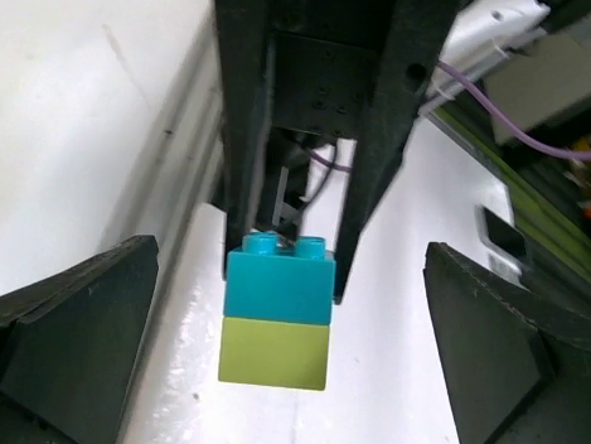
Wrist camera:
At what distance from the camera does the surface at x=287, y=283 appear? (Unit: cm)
14.7cm or so.
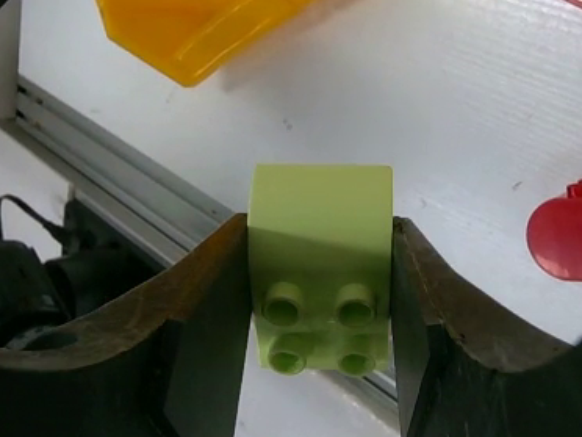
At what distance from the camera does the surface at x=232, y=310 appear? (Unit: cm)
12.2cm or so.
